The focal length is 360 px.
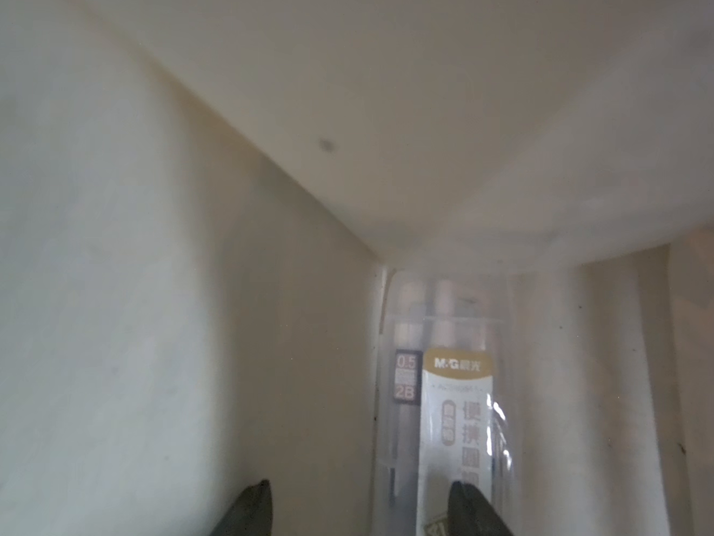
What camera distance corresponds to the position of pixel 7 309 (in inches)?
2.15

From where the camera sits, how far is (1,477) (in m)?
0.054

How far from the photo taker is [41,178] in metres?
0.058

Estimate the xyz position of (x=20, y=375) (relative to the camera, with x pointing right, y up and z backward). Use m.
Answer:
(-0.053, -0.016, -0.056)

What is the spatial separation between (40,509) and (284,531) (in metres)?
0.065

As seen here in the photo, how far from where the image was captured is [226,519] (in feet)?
0.247

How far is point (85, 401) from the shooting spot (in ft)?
0.210

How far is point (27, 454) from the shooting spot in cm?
5.7

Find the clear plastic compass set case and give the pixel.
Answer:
(452, 410)

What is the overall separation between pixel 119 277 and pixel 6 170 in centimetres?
2.2

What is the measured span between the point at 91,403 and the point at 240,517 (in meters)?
0.037

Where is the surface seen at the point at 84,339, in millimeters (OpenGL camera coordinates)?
(-48, -12, -63)

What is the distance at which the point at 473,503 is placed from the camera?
0.261 feet

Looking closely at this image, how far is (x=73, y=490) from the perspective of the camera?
6.2 cm
